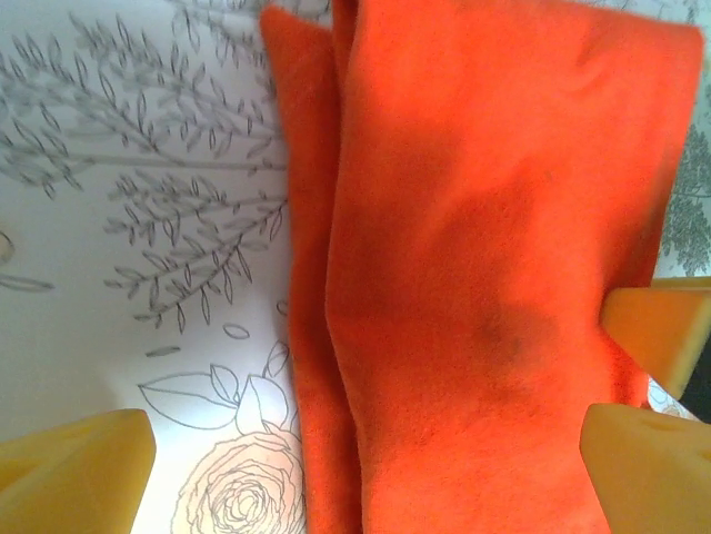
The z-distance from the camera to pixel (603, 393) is 6 in.
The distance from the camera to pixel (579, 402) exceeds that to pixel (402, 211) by 1 in.
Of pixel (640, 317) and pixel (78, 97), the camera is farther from pixel (640, 317).
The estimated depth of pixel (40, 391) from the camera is 4 in.
